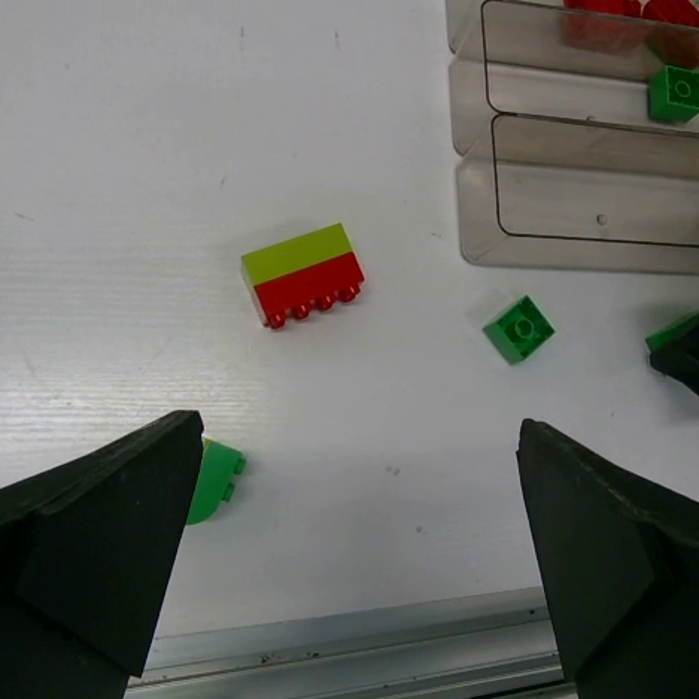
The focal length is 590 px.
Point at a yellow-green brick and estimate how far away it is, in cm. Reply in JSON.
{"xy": [288, 257], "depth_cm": 34.0}
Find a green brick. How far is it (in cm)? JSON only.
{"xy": [520, 328], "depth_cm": 39.0}
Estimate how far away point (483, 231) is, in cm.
36.5
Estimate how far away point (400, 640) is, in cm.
35.8
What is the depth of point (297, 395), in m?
0.362
